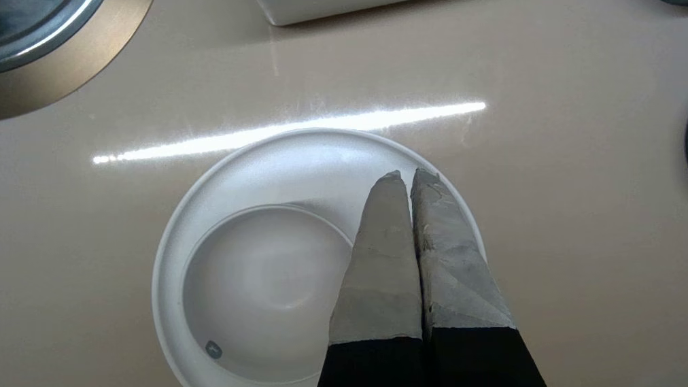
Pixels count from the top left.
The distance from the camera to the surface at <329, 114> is 33.7 cm.
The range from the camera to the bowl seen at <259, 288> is 33.4 cm.
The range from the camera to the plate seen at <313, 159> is 33.2 cm.
